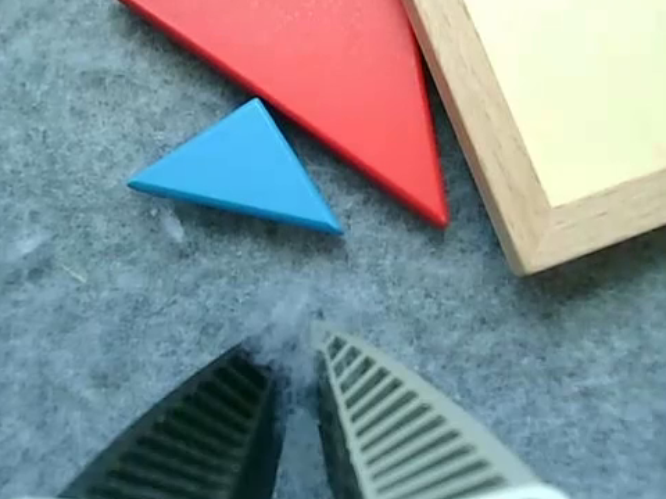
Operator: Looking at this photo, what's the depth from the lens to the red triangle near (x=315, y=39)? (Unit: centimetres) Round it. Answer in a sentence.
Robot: The red triangle near (x=315, y=39) has a depth from the camera of 13 cm.
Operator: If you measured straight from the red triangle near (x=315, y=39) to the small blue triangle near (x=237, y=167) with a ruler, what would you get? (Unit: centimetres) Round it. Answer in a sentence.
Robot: The red triangle near (x=315, y=39) and the small blue triangle near (x=237, y=167) are 3 cm apart.
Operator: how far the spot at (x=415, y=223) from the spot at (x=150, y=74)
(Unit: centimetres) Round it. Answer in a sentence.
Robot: The distance of the spot at (x=415, y=223) from the spot at (x=150, y=74) is about 7 cm.
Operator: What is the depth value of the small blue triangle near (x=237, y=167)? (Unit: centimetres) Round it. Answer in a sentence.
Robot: The small blue triangle near (x=237, y=167) is at a depth of 13 cm.
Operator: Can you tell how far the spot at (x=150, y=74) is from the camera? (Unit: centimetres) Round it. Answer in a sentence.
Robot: Seen from the camera, the spot at (x=150, y=74) lies at a depth of 15 cm.
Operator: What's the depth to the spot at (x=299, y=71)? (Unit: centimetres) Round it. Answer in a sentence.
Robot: From the viewpoint of this photo, the spot at (x=299, y=71) is 13 cm away.
